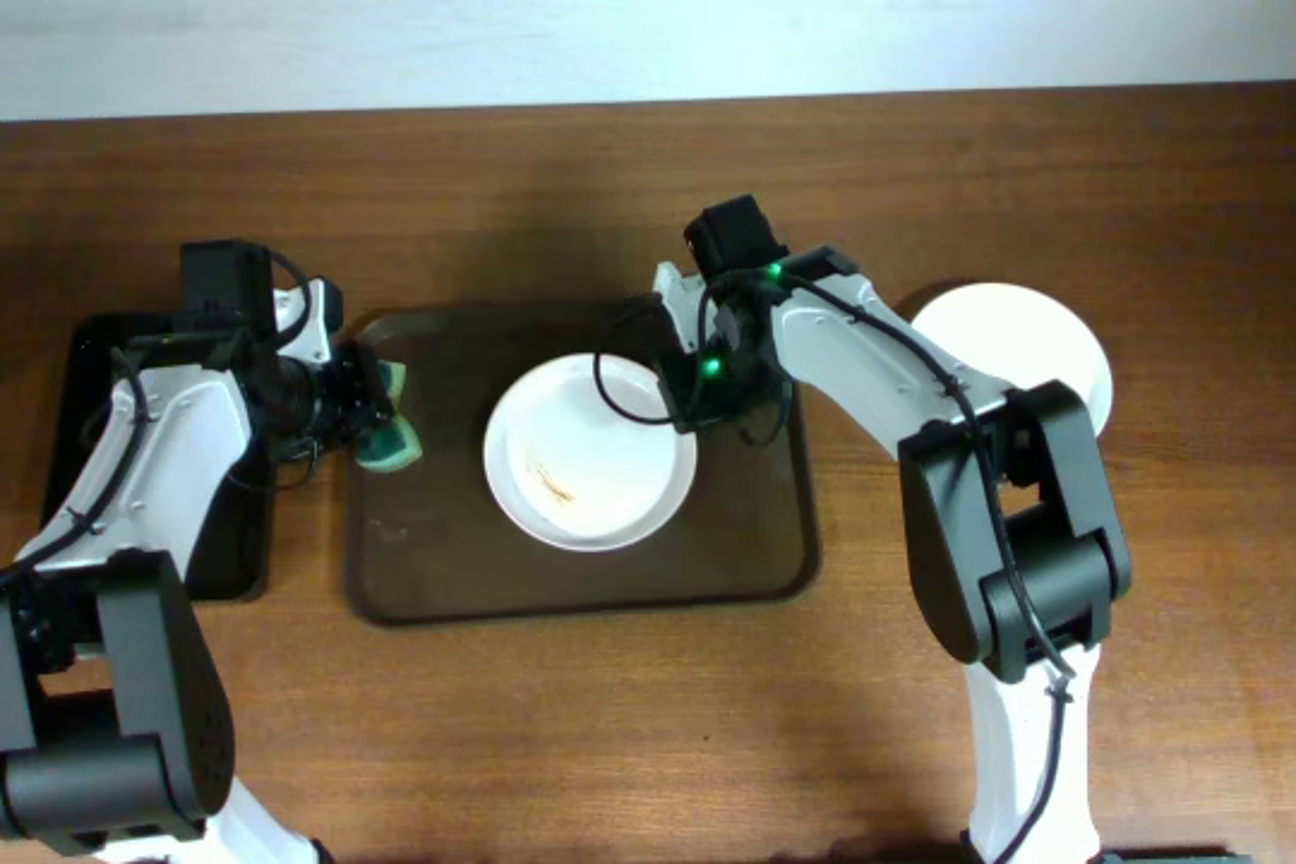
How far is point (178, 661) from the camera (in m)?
0.47
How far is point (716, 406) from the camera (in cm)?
87.5
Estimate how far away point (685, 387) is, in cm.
87.1
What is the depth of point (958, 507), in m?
0.53
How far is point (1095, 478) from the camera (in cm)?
54.5
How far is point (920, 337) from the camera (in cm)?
62.5
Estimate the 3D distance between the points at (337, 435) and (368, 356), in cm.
6.3
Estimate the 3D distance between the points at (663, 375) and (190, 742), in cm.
49.5
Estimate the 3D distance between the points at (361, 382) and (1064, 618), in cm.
50.2
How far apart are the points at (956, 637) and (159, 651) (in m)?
0.38
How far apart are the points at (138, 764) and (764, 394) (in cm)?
56.4
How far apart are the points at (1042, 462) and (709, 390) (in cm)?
32.7
